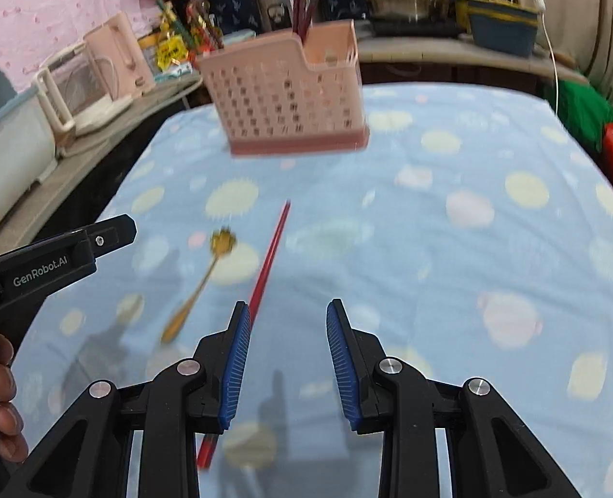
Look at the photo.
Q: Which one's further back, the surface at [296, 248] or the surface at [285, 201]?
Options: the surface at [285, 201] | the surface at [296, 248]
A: the surface at [285, 201]
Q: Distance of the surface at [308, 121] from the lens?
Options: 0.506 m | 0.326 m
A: 0.326 m
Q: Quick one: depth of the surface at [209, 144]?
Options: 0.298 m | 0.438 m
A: 0.438 m
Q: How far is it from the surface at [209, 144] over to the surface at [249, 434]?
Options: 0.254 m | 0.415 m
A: 0.415 m
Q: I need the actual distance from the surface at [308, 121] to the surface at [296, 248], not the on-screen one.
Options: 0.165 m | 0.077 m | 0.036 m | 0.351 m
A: 0.165 m
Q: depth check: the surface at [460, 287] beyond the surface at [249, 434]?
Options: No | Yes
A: Yes
